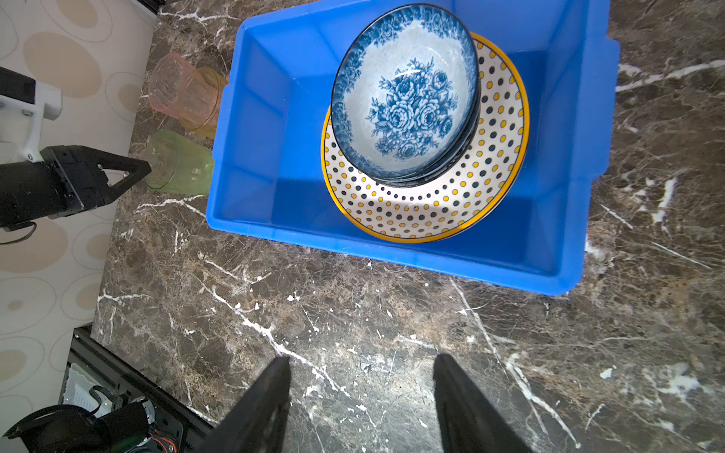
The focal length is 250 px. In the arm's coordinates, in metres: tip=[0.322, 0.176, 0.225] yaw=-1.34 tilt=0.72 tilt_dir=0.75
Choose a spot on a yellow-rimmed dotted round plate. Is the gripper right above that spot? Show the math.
Yellow-rimmed dotted round plate: pixel (431, 204)
Going straight down, the gripper lands at: (434, 297)
Error right in the picture: about 0.006 m
Error up in the picture: about 0.092 m
Picture right, in the arm's axes = (cos(yaw), sin(yaw)) = (cos(-1.34), sin(-1.34)) = (0.229, -0.973)
Picture up, in the arm's axes = (-sin(yaw), cos(yaw)) = (0.973, 0.229)
Move = error right * picture right + error up * picture up = 0.006 * (0.229, -0.973) + 0.092 * (0.973, 0.229) = (0.091, 0.015) m
New position = tip + move = (0.322, 0.176) + (0.091, 0.015) = (0.413, 0.191) m
Length of the move = sqrt(0.091^2 + 0.015^2) = 0.092 m
Lined up (within 0.02 m)? 0.092 >= 0.02, so no
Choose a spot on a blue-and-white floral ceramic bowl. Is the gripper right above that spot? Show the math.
Blue-and-white floral ceramic bowl: pixel (404, 98)
Going straight down, the gripper lands at: (434, 297)
Error right in the picture: about -0.008 m
Error up in the picture: about 0.176 m
Picture right, in the arm's axes = (cos(yaw), sin(yaw)) = (cos(-1.34), sin(-1.34)) = (0.229, -0.973)
Picture up, in the arm's axes = (-sin(yaw), cos(yaw)) = (0.973, 0.229)
Move = error right * picture right + error up * picture up = -0.008 * (0.229, -0.973) + 0.176 * (0.973, 0.229) = (0.169, 0.048) m
New position = tip + move = (0.322, 0.176) + (0.169, 0.048) = (0.491, 0.224) m
Length of the move = sqrt(0.169^2 + 0.048^2) = 0.176 m
Lined up (within 0.02 m)? 0.176 >= 0.02, so no
